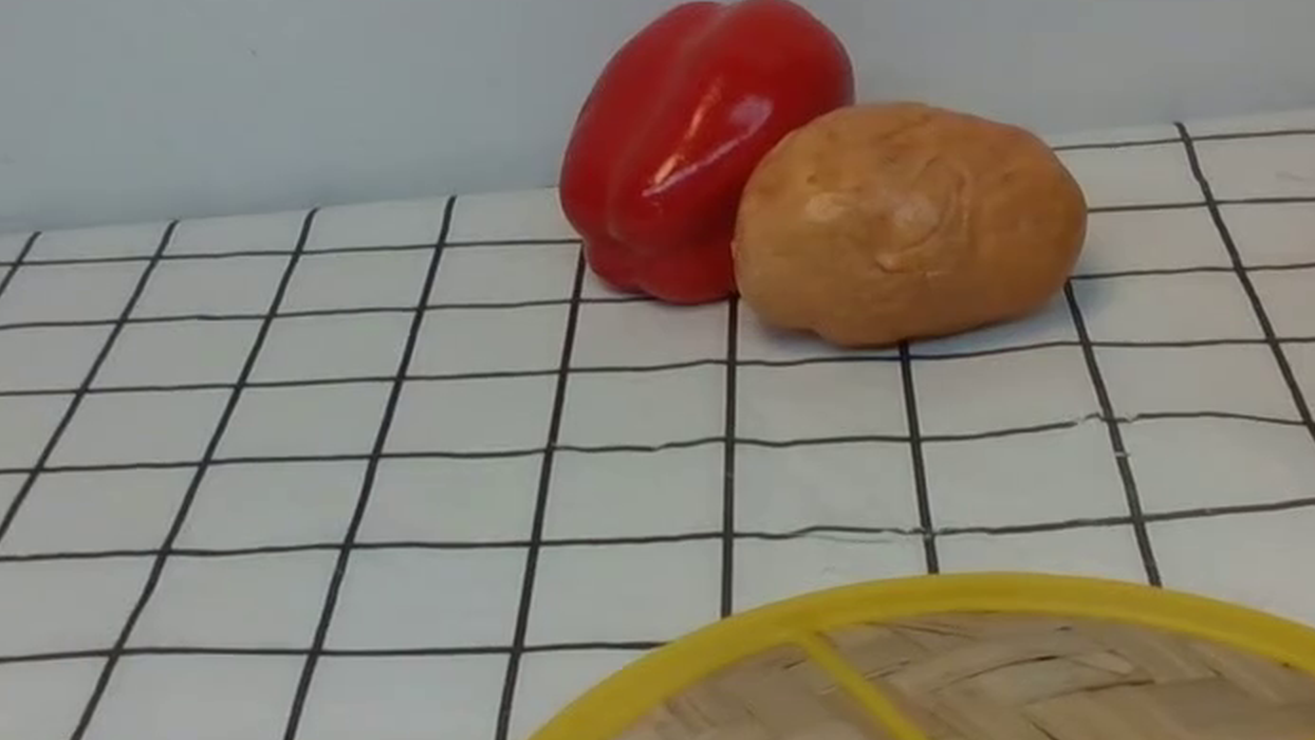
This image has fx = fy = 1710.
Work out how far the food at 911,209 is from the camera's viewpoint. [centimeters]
41.5
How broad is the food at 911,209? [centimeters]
5.8
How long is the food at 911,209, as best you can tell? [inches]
3.4
